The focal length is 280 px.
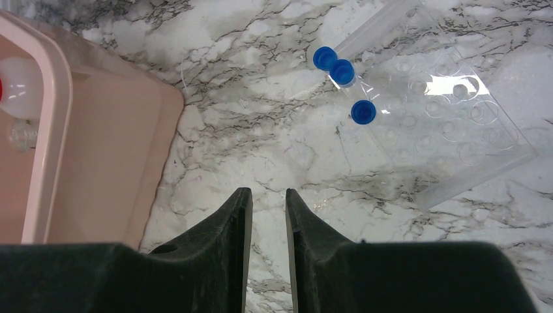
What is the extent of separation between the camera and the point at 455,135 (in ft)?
0.69

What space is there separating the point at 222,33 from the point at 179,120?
106mm

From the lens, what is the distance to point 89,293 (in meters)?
0.03

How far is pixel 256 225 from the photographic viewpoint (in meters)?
0.29

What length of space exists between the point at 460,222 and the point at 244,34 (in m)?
0.25

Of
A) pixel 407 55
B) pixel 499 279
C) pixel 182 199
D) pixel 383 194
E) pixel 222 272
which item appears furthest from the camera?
pixel 182 199

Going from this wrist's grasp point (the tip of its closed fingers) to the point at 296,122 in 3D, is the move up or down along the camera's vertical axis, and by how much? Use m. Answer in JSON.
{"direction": "up", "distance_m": 0.052}

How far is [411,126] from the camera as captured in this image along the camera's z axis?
22.3 cm

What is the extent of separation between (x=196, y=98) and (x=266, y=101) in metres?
0.09

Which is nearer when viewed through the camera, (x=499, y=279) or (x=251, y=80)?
(x=499, y=279)

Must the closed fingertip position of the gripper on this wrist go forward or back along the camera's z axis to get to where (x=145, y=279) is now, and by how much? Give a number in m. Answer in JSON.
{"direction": "back", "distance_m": 0.109}

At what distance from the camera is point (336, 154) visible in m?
0.25

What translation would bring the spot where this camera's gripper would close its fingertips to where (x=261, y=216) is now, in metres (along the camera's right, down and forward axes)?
(-0.012, 0.041, 0.141)

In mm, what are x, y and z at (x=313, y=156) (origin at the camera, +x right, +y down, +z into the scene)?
(33, -1, 260)

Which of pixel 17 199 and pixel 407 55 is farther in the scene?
pixel 17 199

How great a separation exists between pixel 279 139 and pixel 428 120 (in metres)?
0.13

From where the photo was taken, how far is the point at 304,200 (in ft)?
0.88

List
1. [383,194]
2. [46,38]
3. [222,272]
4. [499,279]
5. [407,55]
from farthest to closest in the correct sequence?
[383,194]
[407,55]
[46,38]
[222,272]
[499,279]

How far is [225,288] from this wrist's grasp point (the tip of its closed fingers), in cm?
7.3

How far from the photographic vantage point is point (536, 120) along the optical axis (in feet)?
0.63

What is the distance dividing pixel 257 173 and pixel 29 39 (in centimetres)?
19.6

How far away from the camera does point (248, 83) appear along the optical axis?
278 mm

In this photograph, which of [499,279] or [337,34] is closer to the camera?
[499,279]

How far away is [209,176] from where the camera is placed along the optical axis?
31.2cm

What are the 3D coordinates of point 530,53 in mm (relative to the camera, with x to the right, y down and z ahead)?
(170, -71, 188)

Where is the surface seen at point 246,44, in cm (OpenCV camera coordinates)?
(-3.1, -11.0, 27.4)

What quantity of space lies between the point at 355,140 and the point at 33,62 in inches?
12.24
